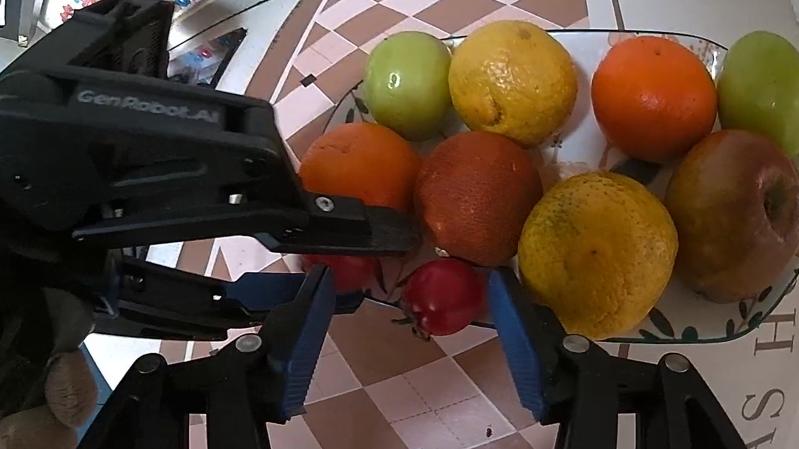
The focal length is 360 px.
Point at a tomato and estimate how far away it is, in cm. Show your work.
Location: (443, 296)
Edges: (409, 315), (480, 276)
Size in the image = sqrt((480 - 409)**2 + (315 - 276)**2) = 81 px
Real size ~ 3.0 cm
Depth = focal length * real size / size in the image = 360 * 3.0 / 81 = 13.3 cm
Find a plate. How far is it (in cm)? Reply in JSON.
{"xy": [682, 318], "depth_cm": 10.5}
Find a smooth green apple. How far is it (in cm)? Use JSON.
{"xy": [407, 96], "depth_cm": 17.4}
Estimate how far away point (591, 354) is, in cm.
7.1
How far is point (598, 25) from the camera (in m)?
0.203
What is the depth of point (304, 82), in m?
0.299
